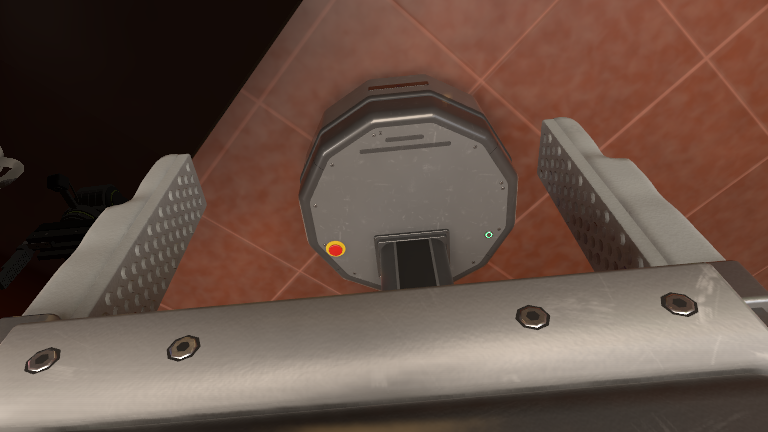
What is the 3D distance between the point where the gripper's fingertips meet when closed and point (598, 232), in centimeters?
7.4

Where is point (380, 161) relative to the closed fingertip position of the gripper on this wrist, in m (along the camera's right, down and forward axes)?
(-0.002, -0.102, 0.925)

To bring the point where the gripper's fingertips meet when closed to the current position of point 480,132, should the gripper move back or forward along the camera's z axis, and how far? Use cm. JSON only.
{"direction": "forward", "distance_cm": 90.1}

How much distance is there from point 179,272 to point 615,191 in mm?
1628

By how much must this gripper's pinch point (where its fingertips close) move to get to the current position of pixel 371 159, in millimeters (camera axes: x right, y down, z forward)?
(-22, -106, 922)

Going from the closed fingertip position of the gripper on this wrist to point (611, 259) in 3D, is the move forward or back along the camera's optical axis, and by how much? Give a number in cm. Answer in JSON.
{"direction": "back", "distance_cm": 4.8}

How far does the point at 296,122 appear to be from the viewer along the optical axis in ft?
4.288

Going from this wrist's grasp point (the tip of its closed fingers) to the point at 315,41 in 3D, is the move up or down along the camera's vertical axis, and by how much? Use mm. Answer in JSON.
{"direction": "up", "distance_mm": 400}

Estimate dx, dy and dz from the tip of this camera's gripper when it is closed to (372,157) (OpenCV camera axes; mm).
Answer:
(-20, -110, 919)

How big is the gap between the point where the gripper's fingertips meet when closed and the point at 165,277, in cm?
6.9

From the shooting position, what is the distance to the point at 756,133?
1375 mm

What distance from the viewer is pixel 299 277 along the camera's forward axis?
1606 millimetres

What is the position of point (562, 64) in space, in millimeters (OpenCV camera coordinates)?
(446, -378, 1246)

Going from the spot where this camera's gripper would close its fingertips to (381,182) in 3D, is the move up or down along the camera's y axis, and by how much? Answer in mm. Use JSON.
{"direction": "up", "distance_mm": 58}

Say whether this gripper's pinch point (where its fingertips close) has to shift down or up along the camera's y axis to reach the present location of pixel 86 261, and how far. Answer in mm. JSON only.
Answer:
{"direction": "down", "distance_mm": 27}

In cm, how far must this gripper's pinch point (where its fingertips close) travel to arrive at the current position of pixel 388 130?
90.0

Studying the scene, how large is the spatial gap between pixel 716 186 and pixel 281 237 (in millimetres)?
1298

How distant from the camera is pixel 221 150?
1344 millimetres

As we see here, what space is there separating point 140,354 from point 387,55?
121.8cm

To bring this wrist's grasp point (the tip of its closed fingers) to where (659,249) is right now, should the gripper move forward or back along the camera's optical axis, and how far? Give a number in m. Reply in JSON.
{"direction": "back", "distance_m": 0.063}
